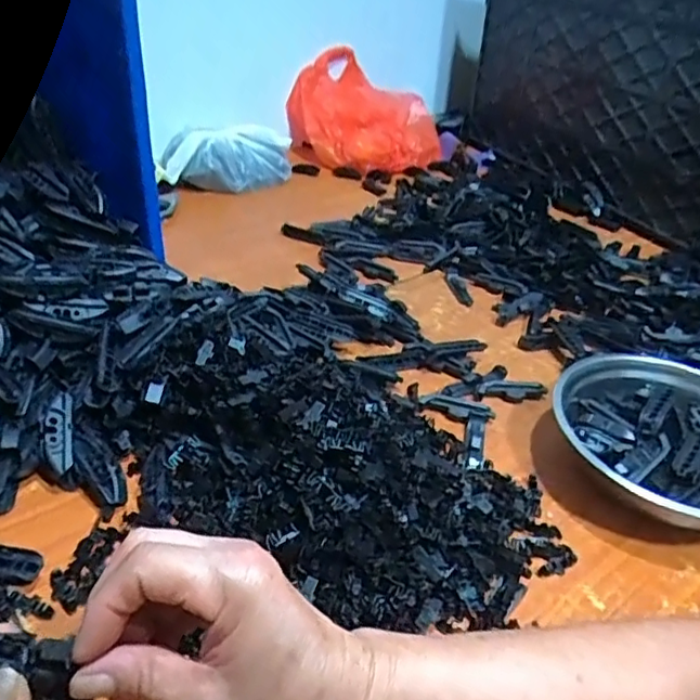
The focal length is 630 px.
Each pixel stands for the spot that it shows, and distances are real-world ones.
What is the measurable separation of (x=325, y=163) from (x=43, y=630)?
3.231 ft

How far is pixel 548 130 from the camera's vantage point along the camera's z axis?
122.0 centimetres

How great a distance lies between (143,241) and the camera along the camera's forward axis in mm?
633

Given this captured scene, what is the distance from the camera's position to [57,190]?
59.9 centimetres

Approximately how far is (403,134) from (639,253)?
49.7cm

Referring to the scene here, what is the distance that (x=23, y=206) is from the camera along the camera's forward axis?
0.584m

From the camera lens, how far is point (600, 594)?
1.541 feet

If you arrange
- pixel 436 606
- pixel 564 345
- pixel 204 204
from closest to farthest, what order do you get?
pixel 436 606
pixel 564 345
pixel 204 204

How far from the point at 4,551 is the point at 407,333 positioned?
45.1cm

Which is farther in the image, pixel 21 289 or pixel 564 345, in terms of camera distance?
pixel 564 345

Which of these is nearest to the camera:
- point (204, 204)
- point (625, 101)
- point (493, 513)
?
point (493, 513)

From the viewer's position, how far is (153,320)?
0.566 metres

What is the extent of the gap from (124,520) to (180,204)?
1.987 feet

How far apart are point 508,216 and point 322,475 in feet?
2.090

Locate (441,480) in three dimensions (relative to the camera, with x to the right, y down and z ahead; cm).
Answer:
(7.2, 10.2, 49.6)

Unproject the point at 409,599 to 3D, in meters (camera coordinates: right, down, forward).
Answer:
(0.040, 0.169, 0.429)

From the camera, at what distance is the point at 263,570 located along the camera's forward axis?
263 mm

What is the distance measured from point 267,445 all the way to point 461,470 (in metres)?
0.170

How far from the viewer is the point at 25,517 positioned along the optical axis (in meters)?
0.484

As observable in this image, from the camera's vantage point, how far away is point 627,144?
3.593ft

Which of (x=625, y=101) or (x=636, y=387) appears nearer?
(x=636, y=387)

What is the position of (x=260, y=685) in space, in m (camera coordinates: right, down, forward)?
(-0.035, 0.132, 0.250)

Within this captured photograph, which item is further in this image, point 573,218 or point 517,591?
point 573,218
